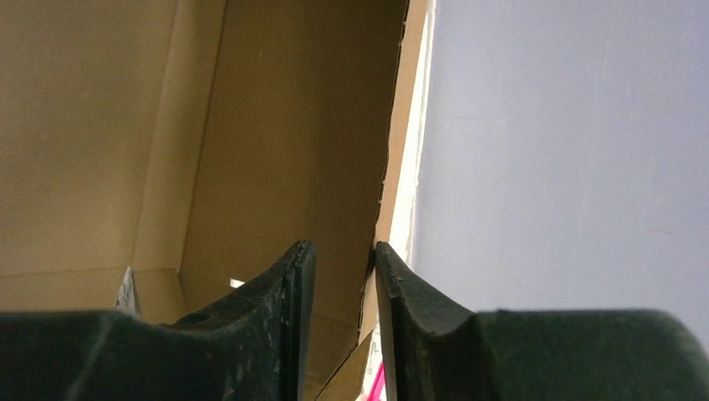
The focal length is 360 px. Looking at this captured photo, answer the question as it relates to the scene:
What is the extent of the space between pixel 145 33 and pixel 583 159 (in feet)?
1.69

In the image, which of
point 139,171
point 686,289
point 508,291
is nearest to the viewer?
point 139,171

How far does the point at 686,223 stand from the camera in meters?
0.44

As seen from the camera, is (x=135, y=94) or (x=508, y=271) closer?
(x=135, y=94)

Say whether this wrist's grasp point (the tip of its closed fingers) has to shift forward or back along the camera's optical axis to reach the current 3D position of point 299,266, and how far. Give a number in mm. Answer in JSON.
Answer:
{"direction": "back", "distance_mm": 39}

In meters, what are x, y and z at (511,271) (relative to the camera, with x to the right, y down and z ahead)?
(0.235, 0.105, 0.549)

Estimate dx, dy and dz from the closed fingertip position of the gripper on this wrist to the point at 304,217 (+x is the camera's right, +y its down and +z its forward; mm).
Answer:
(-23, -11, 46)

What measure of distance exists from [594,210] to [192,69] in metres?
0.51

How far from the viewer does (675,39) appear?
1.407 feet

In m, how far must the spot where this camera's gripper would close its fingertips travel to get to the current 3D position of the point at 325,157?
0.06

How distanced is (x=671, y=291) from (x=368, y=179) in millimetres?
488

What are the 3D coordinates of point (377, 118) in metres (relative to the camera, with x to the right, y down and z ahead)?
(0.011, -0.043, 0.186)

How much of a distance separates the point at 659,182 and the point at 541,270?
0.599 feet

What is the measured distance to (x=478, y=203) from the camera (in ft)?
1.86

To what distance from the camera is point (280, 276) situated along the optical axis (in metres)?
0.10

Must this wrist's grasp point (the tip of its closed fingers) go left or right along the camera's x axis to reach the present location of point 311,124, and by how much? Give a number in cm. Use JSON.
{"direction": "left", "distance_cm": 1.9}

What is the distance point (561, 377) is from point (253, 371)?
50mm

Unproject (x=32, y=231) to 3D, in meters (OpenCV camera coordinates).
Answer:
(-0.141, 0.013, 0.156)

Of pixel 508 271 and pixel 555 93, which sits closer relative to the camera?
pixel 555 93

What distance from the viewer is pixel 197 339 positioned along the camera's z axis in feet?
0.14

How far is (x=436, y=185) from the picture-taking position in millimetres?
598

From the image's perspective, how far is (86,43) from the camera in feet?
0.53

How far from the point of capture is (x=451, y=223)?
0.59 meters

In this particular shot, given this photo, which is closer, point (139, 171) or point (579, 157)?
point (139, 171)

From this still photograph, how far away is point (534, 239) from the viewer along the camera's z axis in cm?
52.9

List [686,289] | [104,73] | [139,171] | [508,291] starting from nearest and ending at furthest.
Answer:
[104,73], [139,171], [686,289], [508,291]

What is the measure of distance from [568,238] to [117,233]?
0.53 m
